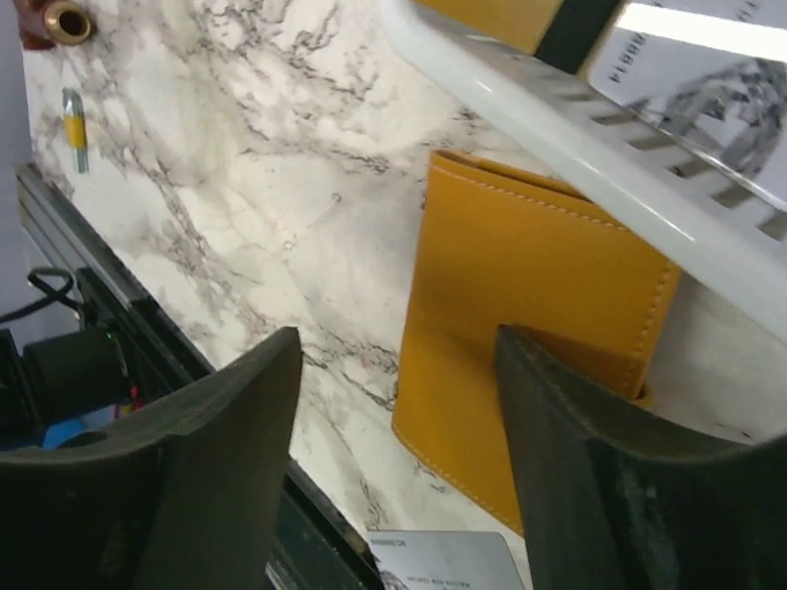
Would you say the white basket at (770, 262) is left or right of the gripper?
right
